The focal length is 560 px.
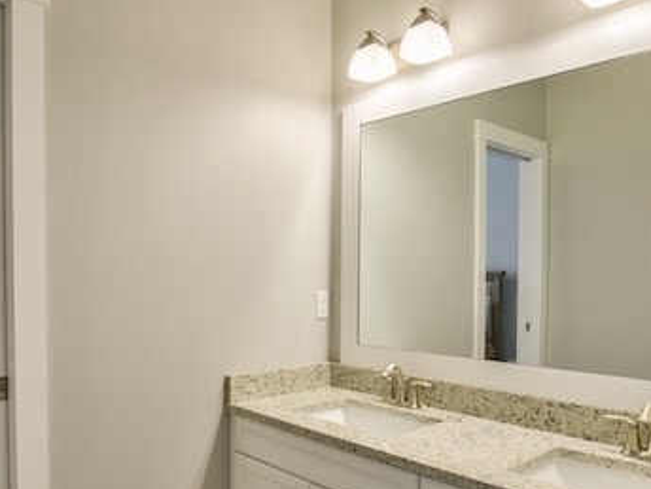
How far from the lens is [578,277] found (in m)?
1.84

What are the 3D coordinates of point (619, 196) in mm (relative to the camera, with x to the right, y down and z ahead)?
(818, -127, 1780)

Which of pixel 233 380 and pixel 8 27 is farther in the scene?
pixel 233 380

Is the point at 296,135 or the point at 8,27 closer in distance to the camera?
the point at 8,27

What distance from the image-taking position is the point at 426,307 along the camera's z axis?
7.23 feet

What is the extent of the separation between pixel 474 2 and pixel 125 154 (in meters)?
1.27

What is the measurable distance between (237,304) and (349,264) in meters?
0.55

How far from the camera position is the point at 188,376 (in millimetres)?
1923

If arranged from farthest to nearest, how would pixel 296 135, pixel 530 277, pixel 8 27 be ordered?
pixel 296 135, pixel 530 277, pixel 8 27

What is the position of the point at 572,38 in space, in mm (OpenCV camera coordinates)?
(708, -597, 1870)

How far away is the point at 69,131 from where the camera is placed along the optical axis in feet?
5.42

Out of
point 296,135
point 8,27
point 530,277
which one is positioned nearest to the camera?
point 8,27

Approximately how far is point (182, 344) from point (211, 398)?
0.81 feet

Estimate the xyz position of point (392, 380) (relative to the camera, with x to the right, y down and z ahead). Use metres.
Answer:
(0.24, 0.51, 2.12)

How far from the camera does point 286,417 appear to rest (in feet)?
6.02

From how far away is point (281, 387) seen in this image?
219 centimetres

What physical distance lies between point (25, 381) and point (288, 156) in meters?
1.31

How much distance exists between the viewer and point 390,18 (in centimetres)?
230

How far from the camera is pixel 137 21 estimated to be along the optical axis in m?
1.84

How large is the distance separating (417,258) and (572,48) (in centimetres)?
84

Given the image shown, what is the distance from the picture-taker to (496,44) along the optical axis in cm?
203

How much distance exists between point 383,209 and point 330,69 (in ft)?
2.15

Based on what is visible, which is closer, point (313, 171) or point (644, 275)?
point (644, 275)
